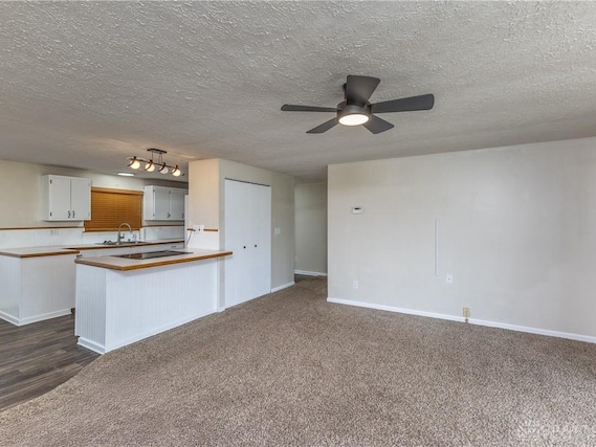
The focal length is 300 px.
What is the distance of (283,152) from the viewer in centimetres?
395

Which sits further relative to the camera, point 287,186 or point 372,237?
point 287,186

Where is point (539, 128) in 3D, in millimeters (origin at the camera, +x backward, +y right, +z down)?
(-2953, 2395, -943)

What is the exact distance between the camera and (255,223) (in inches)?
201

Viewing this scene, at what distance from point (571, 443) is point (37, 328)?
5.29 m

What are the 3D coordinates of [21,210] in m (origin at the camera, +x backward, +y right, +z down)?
(-4.68, -4.35, -0.20)

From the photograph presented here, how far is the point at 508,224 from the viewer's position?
12.1 ft

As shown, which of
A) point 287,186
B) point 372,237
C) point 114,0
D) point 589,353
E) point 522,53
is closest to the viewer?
point 114,0

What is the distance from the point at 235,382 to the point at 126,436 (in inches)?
32.3

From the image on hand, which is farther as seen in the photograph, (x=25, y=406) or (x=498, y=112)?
(x=498, y=112)

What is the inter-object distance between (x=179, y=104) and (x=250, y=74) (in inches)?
30.6

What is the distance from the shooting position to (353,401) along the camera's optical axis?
2202mm

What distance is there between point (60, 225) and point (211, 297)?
3.11m

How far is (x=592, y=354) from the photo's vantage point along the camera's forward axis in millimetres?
2985

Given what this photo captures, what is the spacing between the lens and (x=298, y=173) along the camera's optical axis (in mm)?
5734

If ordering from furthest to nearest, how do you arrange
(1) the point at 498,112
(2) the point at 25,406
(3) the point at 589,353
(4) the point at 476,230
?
(4) the point at 476,230 > (3) the point at 589,353 > (1) the point at 498,112 > (2) the point at 25,406

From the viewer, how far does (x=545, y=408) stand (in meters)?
2.13

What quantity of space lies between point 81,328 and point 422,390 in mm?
3500

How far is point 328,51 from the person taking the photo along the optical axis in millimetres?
1608

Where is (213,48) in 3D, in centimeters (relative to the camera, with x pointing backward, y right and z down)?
(-156, -44, -92)

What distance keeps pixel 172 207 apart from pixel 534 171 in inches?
255

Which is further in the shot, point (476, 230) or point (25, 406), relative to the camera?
point (476, 230)

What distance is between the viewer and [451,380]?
249cm
